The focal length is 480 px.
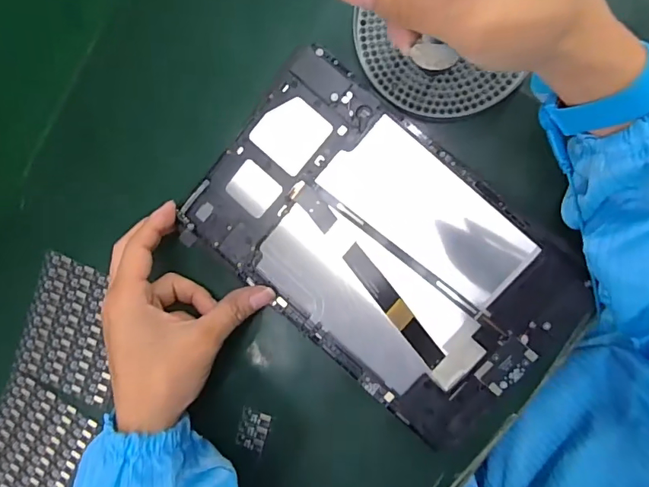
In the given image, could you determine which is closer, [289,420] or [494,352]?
[494,352]

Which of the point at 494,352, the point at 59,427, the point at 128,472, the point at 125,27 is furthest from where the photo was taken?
the point at 59,427

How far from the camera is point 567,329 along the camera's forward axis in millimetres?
303

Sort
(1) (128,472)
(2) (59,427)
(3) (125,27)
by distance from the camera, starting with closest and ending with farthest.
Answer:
(1) (128,472) < (3) (125,27) < (2) (59,427)

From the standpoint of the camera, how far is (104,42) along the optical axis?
0.342m

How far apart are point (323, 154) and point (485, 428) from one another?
21.2 centimetres

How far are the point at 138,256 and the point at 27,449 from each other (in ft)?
0.698

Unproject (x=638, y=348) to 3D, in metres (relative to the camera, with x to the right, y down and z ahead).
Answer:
(0.223, 0.075, 0.335)

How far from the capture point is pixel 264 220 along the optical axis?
12.71 inches

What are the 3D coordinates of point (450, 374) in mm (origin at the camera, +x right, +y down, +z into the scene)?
(84, 87, 317)

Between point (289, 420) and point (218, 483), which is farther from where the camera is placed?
point (289, 420)

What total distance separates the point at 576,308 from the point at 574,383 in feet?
0.292

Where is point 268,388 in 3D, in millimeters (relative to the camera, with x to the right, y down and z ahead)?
(-41, 107, 354)

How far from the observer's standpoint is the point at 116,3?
34.1 centimetres

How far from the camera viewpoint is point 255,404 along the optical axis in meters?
0.354

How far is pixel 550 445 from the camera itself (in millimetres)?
340

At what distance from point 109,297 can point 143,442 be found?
0.280ft

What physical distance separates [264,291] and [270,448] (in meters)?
0.124

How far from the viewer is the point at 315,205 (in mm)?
315

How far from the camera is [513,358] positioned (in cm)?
30.2

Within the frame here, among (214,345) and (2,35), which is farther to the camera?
(2,35)

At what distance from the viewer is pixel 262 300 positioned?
318 millimetres

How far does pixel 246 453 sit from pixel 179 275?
0.138 meters
